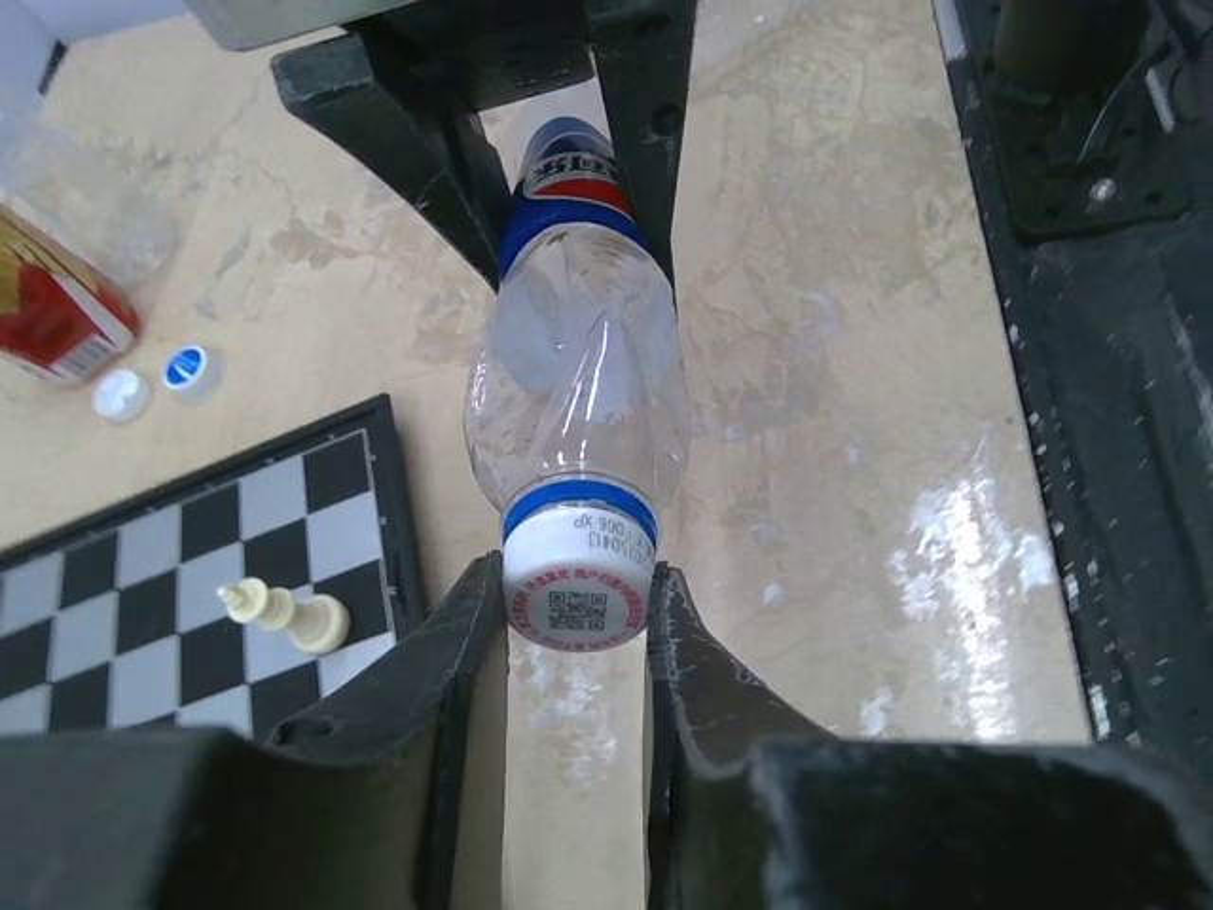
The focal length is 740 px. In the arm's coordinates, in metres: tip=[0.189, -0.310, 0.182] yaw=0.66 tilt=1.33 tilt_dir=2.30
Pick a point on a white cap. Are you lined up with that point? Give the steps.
White cap: pixel (579, 564)
Going straight down, the gripper lands at: (577, 582)
Error right in the image ≈ 0.007 m
Error up in the image ≈ -0.003 m
Image right, in the arm's axes = (cos(yaw), sin(yaw)) = (cos(0.66), sin(0.66)) = (0.790, 0.613)
Image up, in the arm's axes = (-sin(yaw), cos(yaw)) = (-0.613, 0.790)
Move = error right * image right + error up * image up = 0.007 * (0.790, 0.613) + (-0.003) * (-0.613, 0.790) = (0.007, 0.002) m
New position = tip + move = (0.189, -0.310) + (0.007, 0.002) = (0.196, -0.308) m
Length of the move = sqrt(0.007^2 + 0.002^2) = 0.007 m
Lined up (within 0.02 m)? 0.007 < 0.02, so yes
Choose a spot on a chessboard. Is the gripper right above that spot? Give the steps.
Chessboard: pixel (120, 636)
Going straight down, the gripper lands at: (577, 582)
Error right in the image ≈ -0.275 m
Error up in the image ≈ 0.042 m (measured in the arm's xy plane; from this camera angle, the point appears below the landing spot)
Image right, in the arm's axes = (cos(yaw), sin(yaw)) = (cos(0.66), sin(0.66)) = (0.790, 0.613)
Image up, in the arm's axes = (-sin(yaw), cos(yaw)) = (-0.613, 0.790)
Move = error right * image right + error up * image up = -0.275 * (0.790, 0.613) + 0.042 * (-0.613, 0.790) = (-0.243, -0.135) m
New position = tip + move = (0.189, -0.310) + (-0.243, -0.135) = (-0.054, -0.445) m
Length of the move = sqrt((-0.243)^2 + (-0.135)^2) = 0.278 m
Lined up (within 0.02 m)? 0.278 >= 0.02, so no
